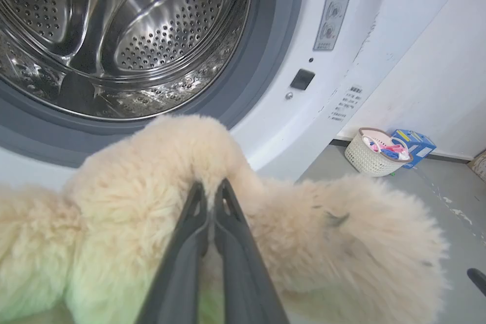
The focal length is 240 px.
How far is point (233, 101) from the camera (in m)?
0.281
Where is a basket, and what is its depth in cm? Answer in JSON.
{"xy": [370, 162], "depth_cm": 114.6}
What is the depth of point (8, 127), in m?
0.233
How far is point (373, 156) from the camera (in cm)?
114.2
